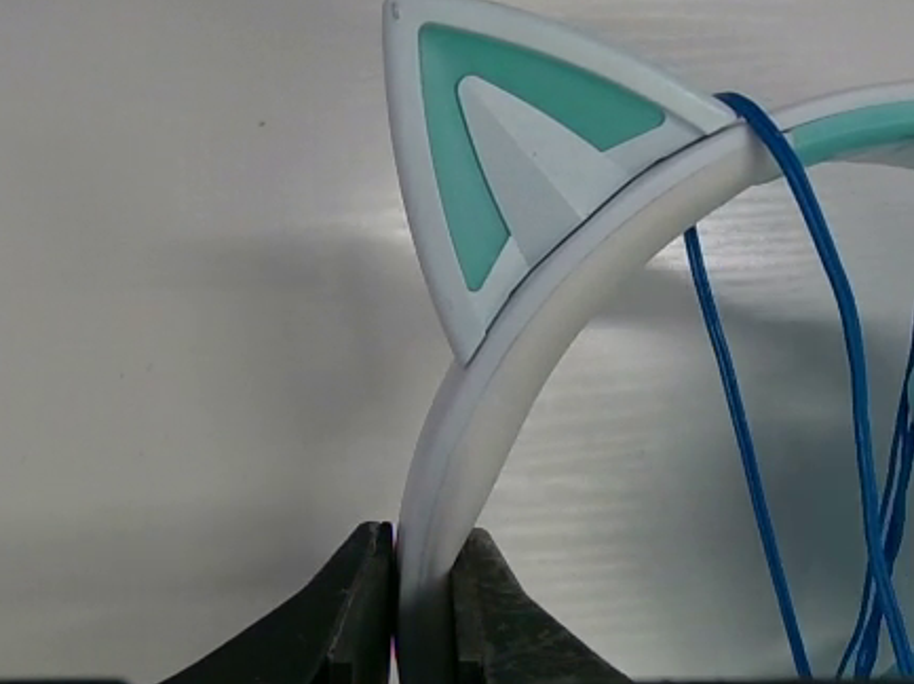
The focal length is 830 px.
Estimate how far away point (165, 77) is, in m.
0.185
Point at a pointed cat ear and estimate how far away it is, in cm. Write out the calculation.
Location: (522, 121)
Edge pixels: (386, 6), (582, 222)
Size in the image = sqrt((582 - 386)^2 + (222 - 6)^2) = 292 px
Real size ≈ 3.9 cm
Distance = focal length * real size / size in the image = 830 * 3.9 / 292 = 11.1 cm
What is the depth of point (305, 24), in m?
0.189
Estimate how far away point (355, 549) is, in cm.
12.8
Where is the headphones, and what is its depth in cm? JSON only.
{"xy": [556, 155], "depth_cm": 11.3}
